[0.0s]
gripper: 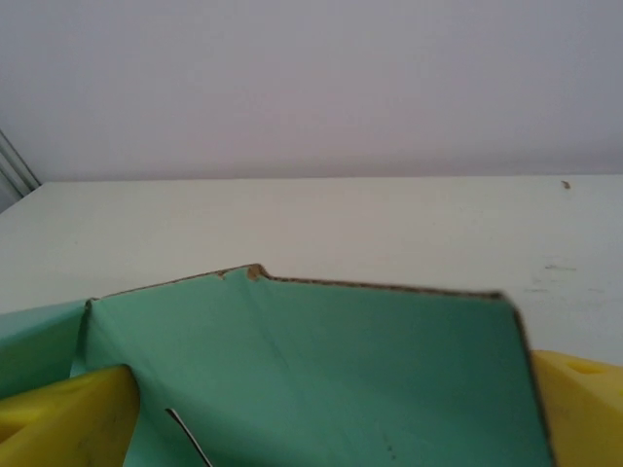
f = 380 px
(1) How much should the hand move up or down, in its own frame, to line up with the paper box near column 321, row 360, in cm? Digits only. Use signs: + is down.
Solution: -2.1
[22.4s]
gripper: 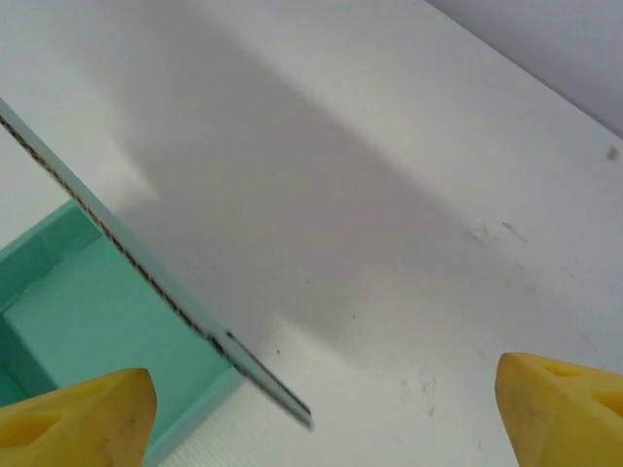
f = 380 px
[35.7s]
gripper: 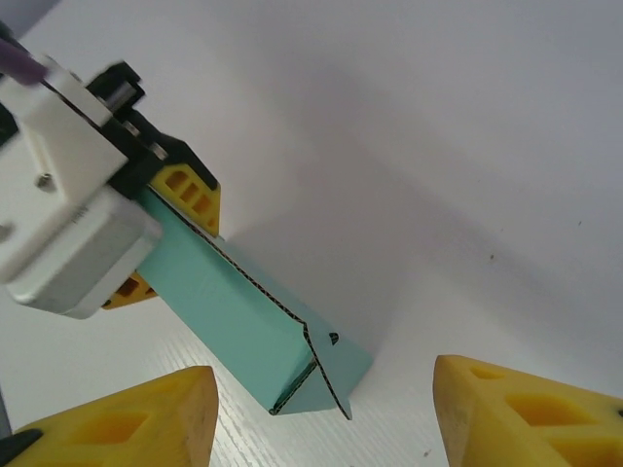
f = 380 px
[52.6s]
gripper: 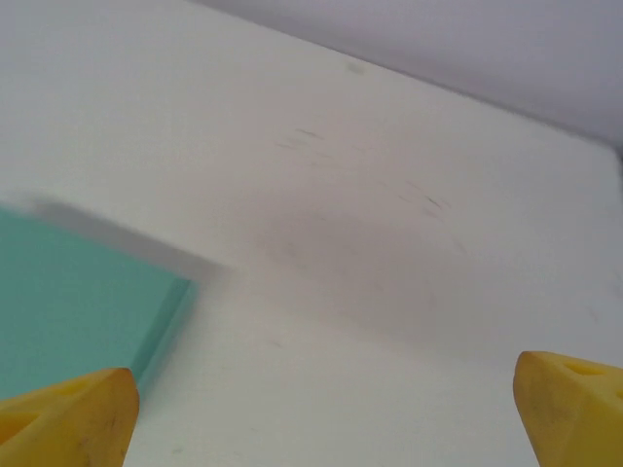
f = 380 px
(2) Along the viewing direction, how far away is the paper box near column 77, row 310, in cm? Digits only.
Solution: 27.3
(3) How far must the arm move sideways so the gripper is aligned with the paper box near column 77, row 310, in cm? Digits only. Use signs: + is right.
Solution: -17.3
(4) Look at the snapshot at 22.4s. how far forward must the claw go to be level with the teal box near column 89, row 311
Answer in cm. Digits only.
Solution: 13.3
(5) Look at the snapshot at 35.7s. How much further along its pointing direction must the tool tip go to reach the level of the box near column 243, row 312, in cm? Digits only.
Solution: 5.1
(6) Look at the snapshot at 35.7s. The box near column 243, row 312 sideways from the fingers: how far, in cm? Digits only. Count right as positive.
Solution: -2.8
